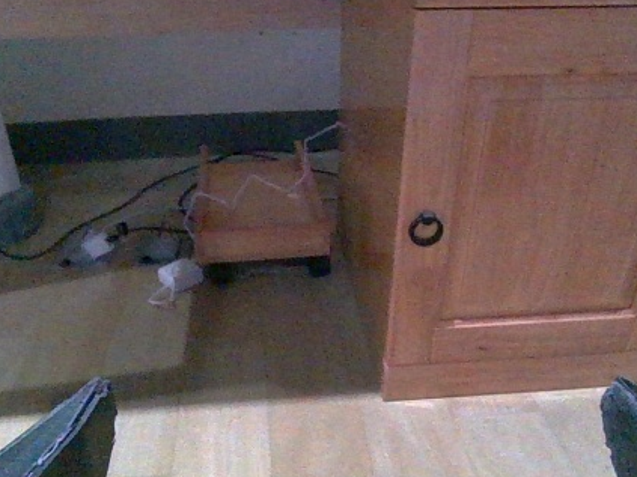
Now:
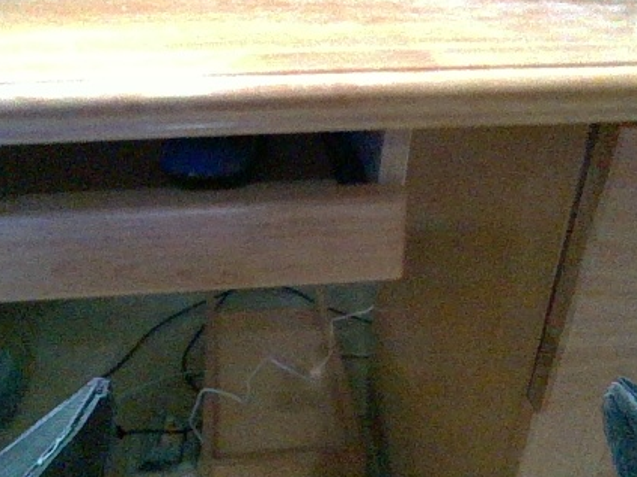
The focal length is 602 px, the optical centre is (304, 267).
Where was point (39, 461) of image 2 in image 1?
on the gripper
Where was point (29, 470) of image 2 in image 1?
on the gripper
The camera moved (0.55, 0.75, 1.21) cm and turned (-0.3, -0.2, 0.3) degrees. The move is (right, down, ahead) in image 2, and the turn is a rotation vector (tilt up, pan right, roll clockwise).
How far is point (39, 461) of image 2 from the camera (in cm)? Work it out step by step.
In image 1: it moves with the camera, so can't triangulate
Depth ≈ 7.7 cm
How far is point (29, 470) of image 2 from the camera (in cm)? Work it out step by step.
In image 1: it moves with the camera, so can't triangulate
Depth ≈ 7.5 cm
